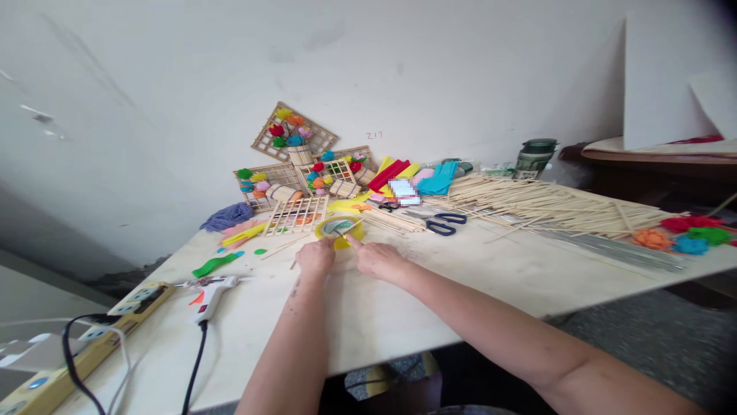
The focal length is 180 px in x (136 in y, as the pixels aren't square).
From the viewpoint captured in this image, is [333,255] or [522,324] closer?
[522,324]

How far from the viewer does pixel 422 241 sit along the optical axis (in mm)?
423

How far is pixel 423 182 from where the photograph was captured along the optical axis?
65.8cm

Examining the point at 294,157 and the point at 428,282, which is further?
the point at 294,157

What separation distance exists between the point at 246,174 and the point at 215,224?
25.7cm

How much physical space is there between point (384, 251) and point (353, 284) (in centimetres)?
11.4

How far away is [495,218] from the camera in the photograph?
1.476 feet

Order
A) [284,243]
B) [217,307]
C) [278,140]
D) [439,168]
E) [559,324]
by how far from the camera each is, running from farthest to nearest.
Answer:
[559,324]
[439,168]
[278,140]
[284,243]
[217,307]

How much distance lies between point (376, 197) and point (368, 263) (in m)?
0.391

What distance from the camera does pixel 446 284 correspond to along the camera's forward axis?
234 mm

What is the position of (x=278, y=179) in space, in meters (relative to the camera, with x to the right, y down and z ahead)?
(-0.329, -0.136, 0.710)

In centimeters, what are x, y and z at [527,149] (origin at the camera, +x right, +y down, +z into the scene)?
(51.8, -23.3, 56.4)

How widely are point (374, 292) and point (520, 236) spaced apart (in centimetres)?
35.1

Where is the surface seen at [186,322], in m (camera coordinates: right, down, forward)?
(-0.299, 0.264, 0.306)

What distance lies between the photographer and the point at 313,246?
36.1cm

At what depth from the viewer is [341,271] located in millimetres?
372

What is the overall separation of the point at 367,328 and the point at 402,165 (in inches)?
26.68

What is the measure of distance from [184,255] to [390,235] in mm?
621

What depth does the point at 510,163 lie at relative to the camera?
2.278 feet

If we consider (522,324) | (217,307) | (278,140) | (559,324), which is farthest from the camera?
(559,324)

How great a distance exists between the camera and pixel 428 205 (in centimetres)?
56.4

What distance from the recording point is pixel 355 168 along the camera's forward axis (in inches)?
26.60

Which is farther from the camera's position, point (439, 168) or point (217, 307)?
point (439, 168)
